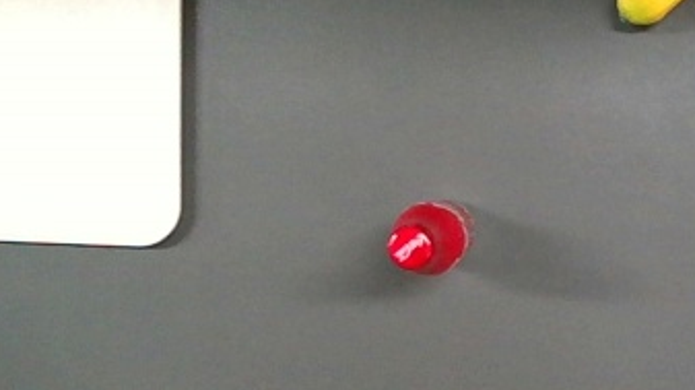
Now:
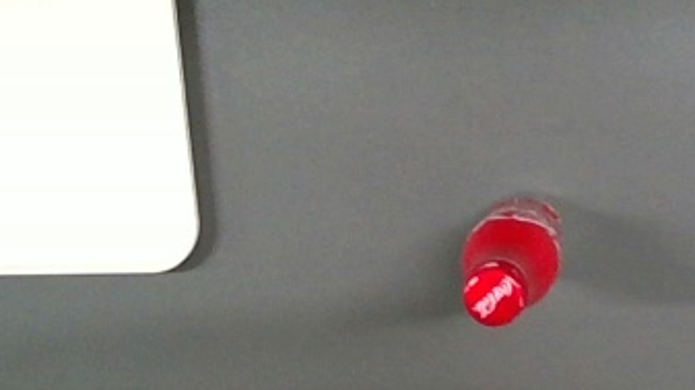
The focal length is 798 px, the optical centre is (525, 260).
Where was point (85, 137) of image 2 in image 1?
[94, 133]
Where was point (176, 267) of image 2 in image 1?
[158, 243]
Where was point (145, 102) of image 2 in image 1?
[147, 108]
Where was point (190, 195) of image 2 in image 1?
[176, 185]
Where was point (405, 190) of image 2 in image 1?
[352, 193]
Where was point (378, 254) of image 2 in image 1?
[326, 243]
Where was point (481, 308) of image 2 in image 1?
[401, 255]
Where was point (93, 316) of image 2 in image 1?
[81, 282]
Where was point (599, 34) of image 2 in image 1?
[512, 81]
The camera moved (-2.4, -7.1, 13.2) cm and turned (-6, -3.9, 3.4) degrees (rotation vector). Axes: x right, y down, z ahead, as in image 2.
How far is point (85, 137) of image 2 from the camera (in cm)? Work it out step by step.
Match in image 1: (94, 133)
Lens distortion: small
With the camera's turn undone = (94, 133) rotated by (6, 3.9, -3.4) degrees = (145, 76)
Parallax in y = 76 − 137 = -61 px
Pixels from centre = 76 − 260 = -184 px
Depth = (focal length × move down − pixels from centre × move ahead) / parallax = (798 × (-7.1) − (-184) × 13.2) / (-61) = (-5665.8 − (-2428.8)) / (-61) = -3237 / (-61) = 53.1 cm
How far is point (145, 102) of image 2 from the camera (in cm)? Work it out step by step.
Match in image 1: (147, 108)
Lens distortion: small
With the camera's turn undone = (147, 108) rotated by (6, 3.9, -3.4) degrees = (193, 47)
Parallax in y = 47 − 102 = -55 px
Pixels from centre = 47 − 260 = -213 px
Depth = (focal length × move down − pixels from centre × move ahead) / parallax = (798 × (-7.1) − (-213) × 13.2) / (-55) = (-5665.8 − (-2811.6)) / (-55) = -2854.2 / (-55) = 51.9 cm
